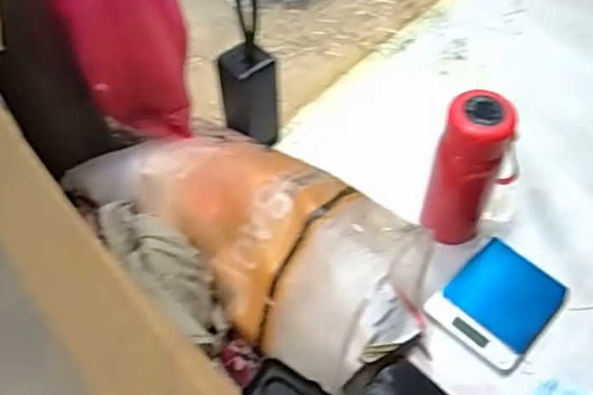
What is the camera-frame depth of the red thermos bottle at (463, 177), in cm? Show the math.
Opposite edges: (491, 91), (454, 245)
Actual size across the view ~ 16.5 cm
Apparent size = sqrt((491 - 454)**2 + (245 - 91)**2) = 158 px
Focal length ~ 620 px
Distance from the camera = focal length * actual size / apparent size = 620 * 16.5 / 158 = 64.7 cm
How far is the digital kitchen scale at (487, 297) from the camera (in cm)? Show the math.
Opposite edges: (456, 272), (540, 335)
Actual size across the view ~ 11.1 cm
Apparent size = sqrt((540 - 456)**2 + (335 - 272)**2) = 105 px
Distance from the camera = focal length * actual size / apparent size = 620 * 11.1 / 105 = 65.5 cm
